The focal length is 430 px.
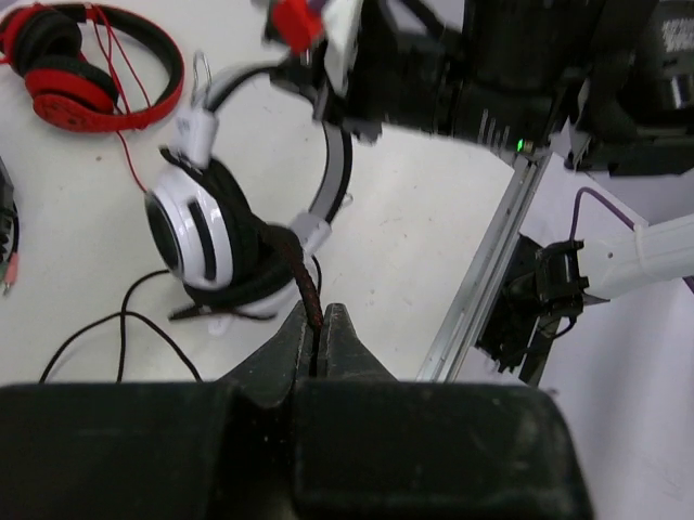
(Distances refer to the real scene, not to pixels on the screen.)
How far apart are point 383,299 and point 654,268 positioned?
0.982ft

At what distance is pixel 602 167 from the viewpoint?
22.7cm

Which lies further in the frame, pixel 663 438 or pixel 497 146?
pixel 663 438

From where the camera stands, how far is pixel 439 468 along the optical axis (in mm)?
31

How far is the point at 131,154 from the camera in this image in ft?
1.726

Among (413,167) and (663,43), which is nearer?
(663,43)

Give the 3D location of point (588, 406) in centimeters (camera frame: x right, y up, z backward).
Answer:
(36.4, -20.8, -61.5)

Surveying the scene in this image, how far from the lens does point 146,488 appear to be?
0.030 meters

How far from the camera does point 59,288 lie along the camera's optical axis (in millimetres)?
458

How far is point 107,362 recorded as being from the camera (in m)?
0.451

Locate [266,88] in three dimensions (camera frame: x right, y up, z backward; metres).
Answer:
(-0.105, 0.254, -0.613)

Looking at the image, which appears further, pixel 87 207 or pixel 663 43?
pixel 87 207

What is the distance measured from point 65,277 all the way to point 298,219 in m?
0.281

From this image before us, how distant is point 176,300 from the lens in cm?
49.0

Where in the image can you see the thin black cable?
(301, 273)

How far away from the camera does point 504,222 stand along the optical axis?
26.85 inches

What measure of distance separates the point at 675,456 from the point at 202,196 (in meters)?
0.766

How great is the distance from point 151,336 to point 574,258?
49.5 cm
